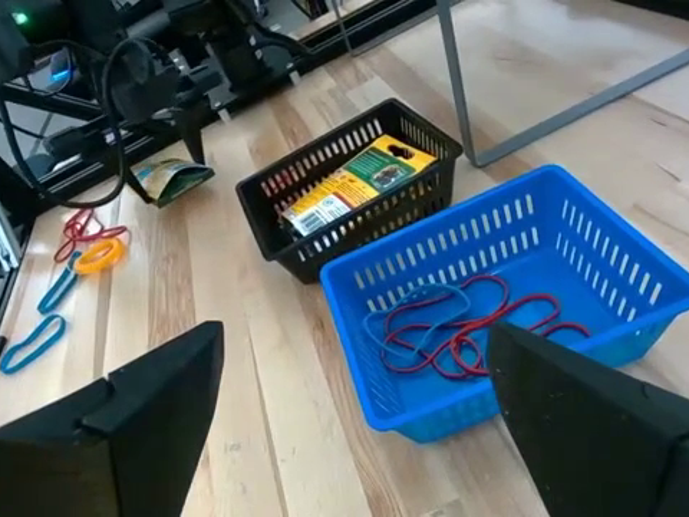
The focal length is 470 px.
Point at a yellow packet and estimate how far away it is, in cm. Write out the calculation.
Location: (389, 162)
Edges: (289, 221), (412, 147)
Size in the image = √((412 − 289)² + (221 − 147)²) = 144 px
Physical size ≈ 11.7 cm
Depth = focal length × physical size / size in the image = 470 × 11.7 / 144 = 38.2 cm
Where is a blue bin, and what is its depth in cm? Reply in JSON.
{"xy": [536, 231], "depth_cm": 29.1}
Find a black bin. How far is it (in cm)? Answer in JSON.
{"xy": [274, 187], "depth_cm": 40.2}
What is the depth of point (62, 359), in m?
0.42
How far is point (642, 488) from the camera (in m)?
0.06
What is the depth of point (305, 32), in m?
0.72
